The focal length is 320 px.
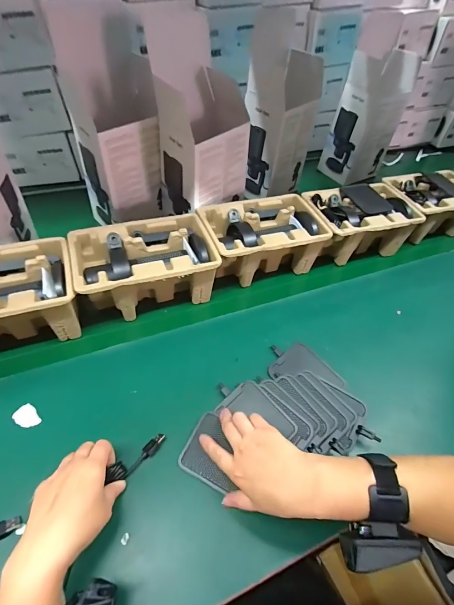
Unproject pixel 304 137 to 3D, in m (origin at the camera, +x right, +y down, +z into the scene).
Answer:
(0.186, -0.398, 0.770)

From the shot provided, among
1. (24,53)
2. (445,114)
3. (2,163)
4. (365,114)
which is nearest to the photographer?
(2,163)

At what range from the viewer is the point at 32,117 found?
68.3 cm

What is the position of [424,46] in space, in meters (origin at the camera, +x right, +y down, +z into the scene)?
(0.618, -0.798, 0.996)

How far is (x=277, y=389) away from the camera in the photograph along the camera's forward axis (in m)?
0.463

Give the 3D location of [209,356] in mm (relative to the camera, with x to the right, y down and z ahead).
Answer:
(-29, 88, 520)

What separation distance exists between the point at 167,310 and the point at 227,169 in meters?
0.290

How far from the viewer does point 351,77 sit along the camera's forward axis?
804 millimetres

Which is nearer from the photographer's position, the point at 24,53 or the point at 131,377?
the point at 131,377

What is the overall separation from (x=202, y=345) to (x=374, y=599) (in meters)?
0.389

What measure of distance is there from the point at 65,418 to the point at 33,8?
723 millimetres

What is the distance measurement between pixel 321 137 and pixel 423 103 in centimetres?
43.1

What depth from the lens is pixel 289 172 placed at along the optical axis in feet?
2.653

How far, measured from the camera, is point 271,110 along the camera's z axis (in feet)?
2.242

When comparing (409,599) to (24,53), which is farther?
(24,53)

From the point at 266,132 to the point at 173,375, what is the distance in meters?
0.569

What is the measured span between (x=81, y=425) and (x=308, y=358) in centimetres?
34.2

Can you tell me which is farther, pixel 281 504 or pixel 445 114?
pixel 445 114

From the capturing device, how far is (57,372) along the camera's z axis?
0.466 metres

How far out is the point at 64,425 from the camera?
0.433 metres

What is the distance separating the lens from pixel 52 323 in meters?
0.480

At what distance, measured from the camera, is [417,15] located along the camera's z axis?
90.2cm

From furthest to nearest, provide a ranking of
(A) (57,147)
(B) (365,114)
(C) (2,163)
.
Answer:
(B) (365,114) > (A) (57,147) > (C) (2,163)
